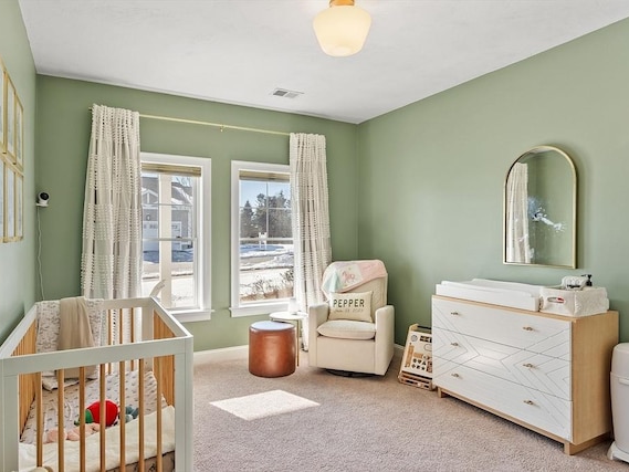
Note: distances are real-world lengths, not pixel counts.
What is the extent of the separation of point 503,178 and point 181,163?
280cm

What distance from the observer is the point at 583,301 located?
8.23 ft

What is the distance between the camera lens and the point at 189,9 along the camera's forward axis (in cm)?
244

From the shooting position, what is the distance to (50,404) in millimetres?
2098

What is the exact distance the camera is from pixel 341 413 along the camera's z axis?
3.00m

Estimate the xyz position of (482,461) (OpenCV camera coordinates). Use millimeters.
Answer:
(933, 1255, 2408)

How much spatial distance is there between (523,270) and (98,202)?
134 inches

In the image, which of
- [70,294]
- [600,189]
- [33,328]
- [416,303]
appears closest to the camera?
[33,328]

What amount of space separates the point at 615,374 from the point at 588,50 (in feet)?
6.66

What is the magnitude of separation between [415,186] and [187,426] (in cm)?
322

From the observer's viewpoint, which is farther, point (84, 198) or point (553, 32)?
point (84, 198)

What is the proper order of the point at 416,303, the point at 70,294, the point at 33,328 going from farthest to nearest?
the point at 416,303
the point at 70,294
the point at 33,328

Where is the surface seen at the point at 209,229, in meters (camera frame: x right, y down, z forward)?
(-1.02, -0.06, 4.10)

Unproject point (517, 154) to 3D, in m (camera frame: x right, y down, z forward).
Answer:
(1.55, -0.62, 3.31)

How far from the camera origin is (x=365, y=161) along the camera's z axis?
4899mm

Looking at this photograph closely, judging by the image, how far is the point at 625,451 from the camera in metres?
2.42

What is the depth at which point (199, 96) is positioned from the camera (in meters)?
4.01

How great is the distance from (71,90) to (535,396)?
412 cm

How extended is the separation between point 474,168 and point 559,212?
0.84 m

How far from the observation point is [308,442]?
2592 mm

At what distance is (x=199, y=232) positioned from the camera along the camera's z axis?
13.4 feet

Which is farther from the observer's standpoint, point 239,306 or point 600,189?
point 239,306
